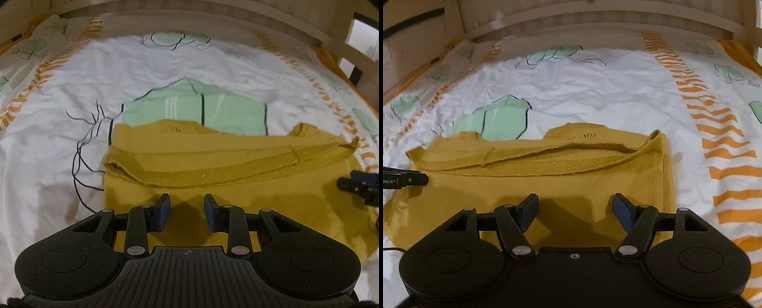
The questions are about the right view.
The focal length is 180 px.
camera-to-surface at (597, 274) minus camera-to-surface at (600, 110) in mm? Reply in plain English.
About -199 mm.
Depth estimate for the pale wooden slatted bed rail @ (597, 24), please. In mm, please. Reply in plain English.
The pale wooden slatted bed rail @ (597, 24) sits about 712 mm away.
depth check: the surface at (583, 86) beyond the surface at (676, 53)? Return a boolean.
False
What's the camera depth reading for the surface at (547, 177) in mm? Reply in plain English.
169 mm.
